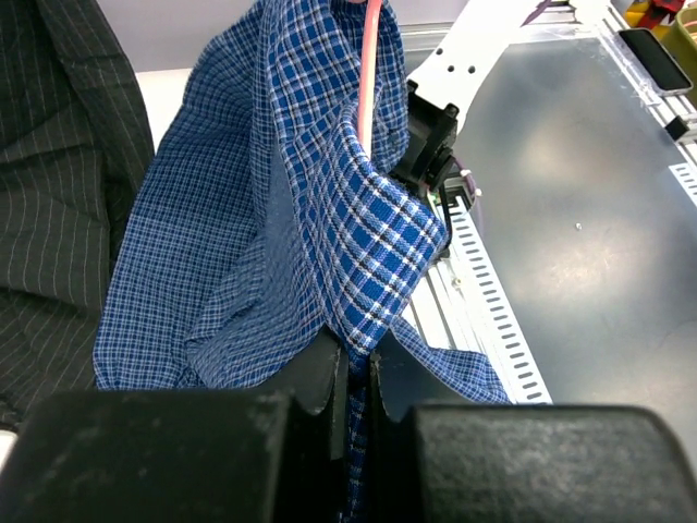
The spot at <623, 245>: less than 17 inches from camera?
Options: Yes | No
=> No
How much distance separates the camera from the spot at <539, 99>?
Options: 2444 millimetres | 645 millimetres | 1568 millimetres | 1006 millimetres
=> 645 millimetres
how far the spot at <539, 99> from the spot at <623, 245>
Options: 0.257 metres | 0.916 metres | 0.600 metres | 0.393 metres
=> 0.257 metres
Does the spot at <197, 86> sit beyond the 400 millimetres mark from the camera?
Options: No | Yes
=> No
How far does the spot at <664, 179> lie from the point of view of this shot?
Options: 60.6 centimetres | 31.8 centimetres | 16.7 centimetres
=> 60.6 centimetres
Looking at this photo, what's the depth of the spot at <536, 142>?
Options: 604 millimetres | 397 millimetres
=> 604 millimetres
